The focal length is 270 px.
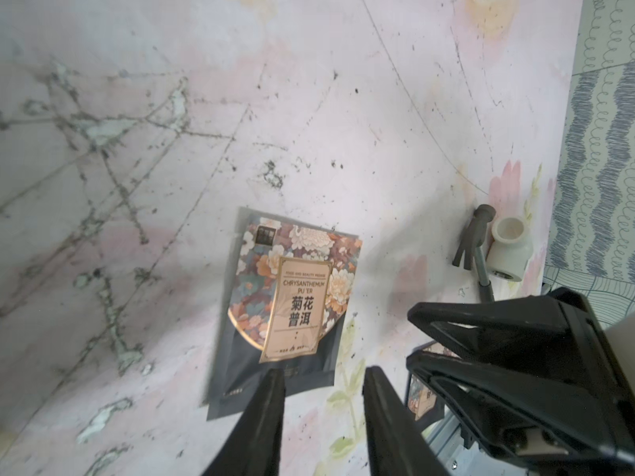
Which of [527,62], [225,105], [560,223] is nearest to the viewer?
[225,105]

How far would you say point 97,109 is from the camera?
0.087 metres

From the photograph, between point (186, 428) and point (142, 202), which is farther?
point (186, 428)

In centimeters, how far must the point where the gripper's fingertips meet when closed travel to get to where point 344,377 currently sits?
9.9

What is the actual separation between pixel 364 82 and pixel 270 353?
0.152 m

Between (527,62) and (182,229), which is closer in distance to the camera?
(182,229)

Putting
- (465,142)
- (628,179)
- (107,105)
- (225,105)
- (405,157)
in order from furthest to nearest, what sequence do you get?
(628,179)
(465,142)
(405,157)
(225,105)
(107,105)

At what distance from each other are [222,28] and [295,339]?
0.142 m

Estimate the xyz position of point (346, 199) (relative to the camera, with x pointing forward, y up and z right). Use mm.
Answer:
(160, 22, 18)

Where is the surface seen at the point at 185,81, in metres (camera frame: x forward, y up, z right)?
(0.100, 0.055, -0.049)

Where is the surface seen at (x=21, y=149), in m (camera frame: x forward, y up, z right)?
(0.078, 0.024, -0.085)

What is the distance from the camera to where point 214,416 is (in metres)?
0.130

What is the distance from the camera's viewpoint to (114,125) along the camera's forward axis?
3.54 inches

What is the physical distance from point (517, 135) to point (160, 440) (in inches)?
16.35

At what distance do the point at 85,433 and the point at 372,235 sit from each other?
0.524 ft

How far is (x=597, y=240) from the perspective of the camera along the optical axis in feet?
1.632

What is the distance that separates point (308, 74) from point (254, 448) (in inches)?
5.47

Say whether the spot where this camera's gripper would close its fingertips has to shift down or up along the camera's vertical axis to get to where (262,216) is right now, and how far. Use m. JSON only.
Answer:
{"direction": "up", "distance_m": 0.058}

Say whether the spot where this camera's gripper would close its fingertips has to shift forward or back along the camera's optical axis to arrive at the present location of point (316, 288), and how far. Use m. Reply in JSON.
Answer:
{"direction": "forward", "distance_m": 0.059}

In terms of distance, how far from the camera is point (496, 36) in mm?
243

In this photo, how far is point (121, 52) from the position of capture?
0.288 feet

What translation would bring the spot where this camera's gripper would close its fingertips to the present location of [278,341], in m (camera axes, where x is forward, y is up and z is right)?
(0.050, -0.004, -0.024)

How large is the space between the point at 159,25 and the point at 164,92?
0.020 m

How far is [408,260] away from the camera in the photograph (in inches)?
8.33

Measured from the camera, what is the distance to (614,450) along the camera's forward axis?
10.9 cm

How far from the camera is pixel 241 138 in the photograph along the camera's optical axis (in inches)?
4.56
